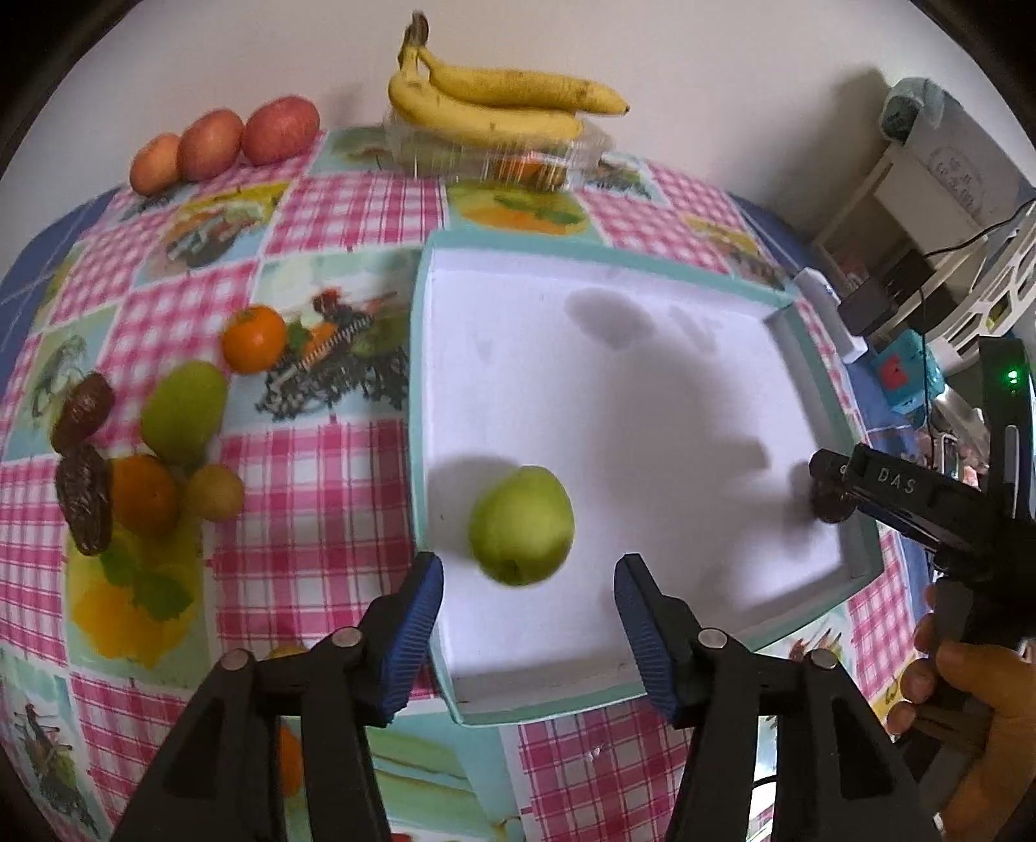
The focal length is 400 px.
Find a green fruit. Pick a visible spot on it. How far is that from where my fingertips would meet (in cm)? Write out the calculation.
Where the fingertips would meet: at (524, 559), depth: about 13.1 cm
Green fruit: at (522, 526), depth: about 12.9 cm
Forward = object depth - fingertip depth = 12.9 - 13.1 = -0.2 cm
Right of the fingertips: about -0.1 cm
Down from the fingertips: about -1.2 cm
Straight-line distance = sqrt(forward^2 + right^2 + down^2) = sqrt((-0.2)^2 + (-0.1)^2 + (-1.2)^2) = 1.2 cm
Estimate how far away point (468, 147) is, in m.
0.227
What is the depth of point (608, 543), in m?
0.175
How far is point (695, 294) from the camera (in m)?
0.252
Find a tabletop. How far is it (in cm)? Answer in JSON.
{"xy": [311, 486], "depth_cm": 15.5}
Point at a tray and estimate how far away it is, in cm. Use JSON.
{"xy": [680, 273], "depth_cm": 23.7}
